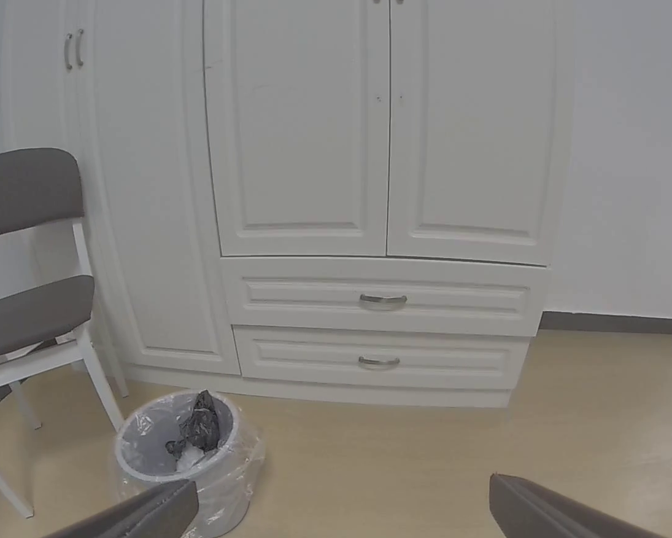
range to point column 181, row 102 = 66 centimetres
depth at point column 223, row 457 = 42 centimetres
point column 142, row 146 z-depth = 70 centimetres
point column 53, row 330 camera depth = 44 centimetres
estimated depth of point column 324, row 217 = 71 centimetres
